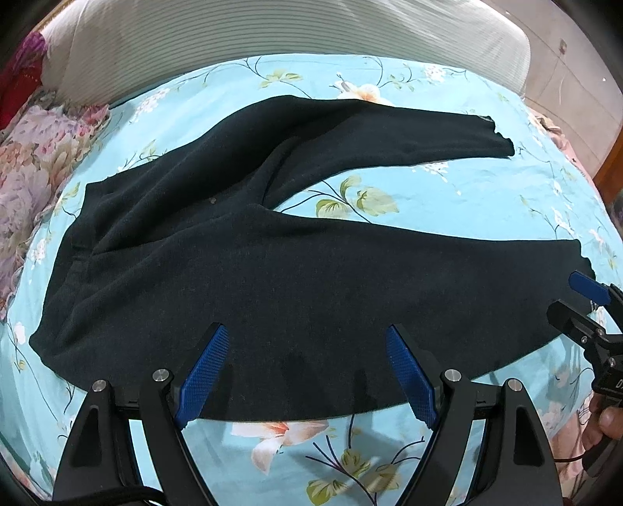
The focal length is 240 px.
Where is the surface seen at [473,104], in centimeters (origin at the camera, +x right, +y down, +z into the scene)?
(38.0, -35.5, 36.1)

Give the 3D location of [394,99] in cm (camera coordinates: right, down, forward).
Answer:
(18.0, -33.1, 39.2)

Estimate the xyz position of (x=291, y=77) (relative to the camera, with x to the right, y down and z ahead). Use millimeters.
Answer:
(-36, -409, 422)

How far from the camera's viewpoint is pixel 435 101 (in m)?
0.38

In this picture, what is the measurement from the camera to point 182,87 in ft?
1.39

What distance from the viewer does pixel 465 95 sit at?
36.9 cm

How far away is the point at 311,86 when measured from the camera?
1.362 feet

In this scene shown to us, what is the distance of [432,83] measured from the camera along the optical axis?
39.3 centimetres

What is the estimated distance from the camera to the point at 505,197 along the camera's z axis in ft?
0.92

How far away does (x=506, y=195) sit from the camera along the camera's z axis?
28.2 centimetres

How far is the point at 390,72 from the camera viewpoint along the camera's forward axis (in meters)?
0.41

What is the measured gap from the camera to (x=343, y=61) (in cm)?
43.2
